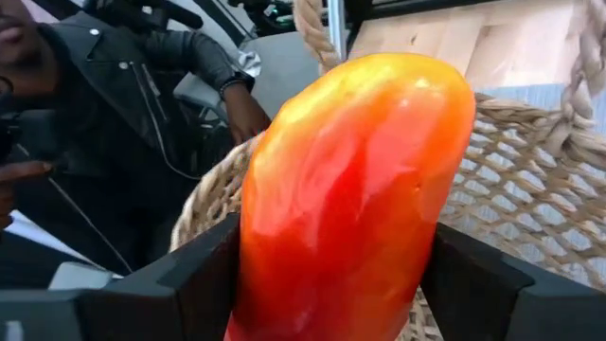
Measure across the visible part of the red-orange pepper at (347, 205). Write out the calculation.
True span ≈ 5.1 cm
Opposite edges: (247, 173), (433, 233)
Span in the image = √((433 − 247)² + (233 − 173)²) = 195 px
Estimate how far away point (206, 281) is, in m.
0.072
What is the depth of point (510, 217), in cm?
26.5
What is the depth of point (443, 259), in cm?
8.3
